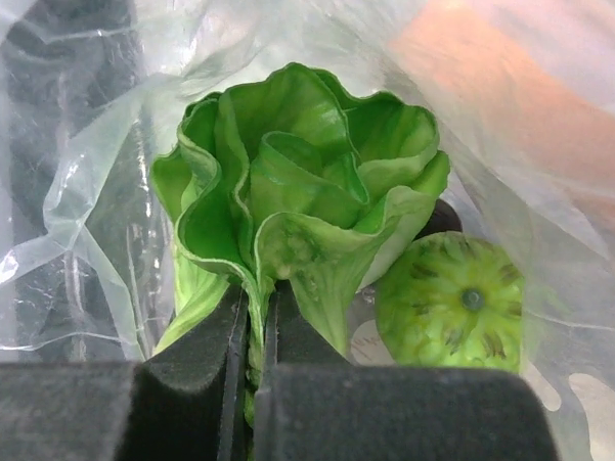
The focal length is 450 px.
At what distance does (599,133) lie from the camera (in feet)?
0.891

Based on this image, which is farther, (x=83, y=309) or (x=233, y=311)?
(x=83, y=309)

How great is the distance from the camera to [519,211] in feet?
0.917

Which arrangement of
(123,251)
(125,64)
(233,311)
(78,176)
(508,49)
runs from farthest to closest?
(125,64) → (78,176) → (123,251) → (508,49) → (233,311)

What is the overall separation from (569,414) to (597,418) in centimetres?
1.3

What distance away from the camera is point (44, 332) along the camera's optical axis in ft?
1.010

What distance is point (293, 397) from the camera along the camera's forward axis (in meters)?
0.032

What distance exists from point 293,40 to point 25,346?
303mm

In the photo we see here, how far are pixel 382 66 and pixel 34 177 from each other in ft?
0.948

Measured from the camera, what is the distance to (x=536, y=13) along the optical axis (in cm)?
30.1

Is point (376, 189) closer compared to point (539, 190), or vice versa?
point (376, 189)

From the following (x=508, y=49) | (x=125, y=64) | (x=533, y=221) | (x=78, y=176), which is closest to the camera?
(x=533, y=221)

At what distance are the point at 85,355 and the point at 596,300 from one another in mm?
325

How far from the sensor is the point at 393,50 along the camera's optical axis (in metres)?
0.311

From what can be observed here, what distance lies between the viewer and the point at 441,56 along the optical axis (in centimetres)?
30.4

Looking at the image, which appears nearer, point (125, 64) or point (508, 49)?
point (508, 49)

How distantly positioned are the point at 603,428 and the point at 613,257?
9.4 centimetres

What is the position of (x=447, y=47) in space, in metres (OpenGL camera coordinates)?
(0.094, 0.124, -0.305)

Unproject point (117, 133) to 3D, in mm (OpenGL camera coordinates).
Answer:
(-154, 79, -349)

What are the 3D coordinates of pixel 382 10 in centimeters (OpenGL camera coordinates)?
(5.4, 16.2, -33.0)

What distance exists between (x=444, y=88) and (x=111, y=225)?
0.257 metres

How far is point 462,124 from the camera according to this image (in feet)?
0.965

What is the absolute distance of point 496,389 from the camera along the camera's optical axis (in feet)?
0.110
